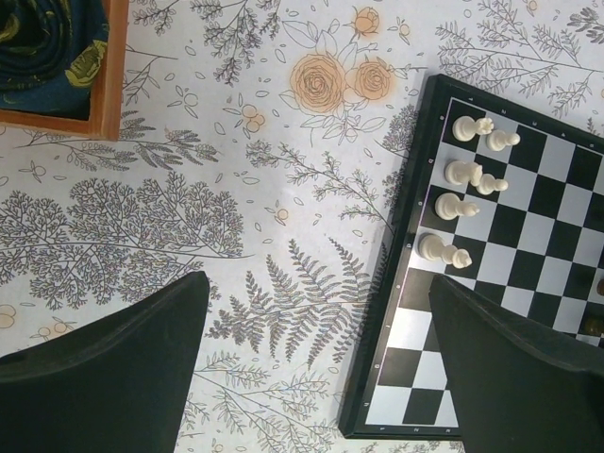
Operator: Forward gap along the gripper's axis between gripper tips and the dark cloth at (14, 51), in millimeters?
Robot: That'd be 107 millimeters.
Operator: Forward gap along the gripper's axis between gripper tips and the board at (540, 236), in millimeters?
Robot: That'd be 132 millimeters.
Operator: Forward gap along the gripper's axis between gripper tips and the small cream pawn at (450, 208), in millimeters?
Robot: That'd be 120 millimeters.
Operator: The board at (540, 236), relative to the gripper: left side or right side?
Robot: Confirmed: right.
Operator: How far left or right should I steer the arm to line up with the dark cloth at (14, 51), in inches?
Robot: 5.8 inches to the left or so.
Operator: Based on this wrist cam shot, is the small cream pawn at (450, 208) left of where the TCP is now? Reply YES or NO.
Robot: NO
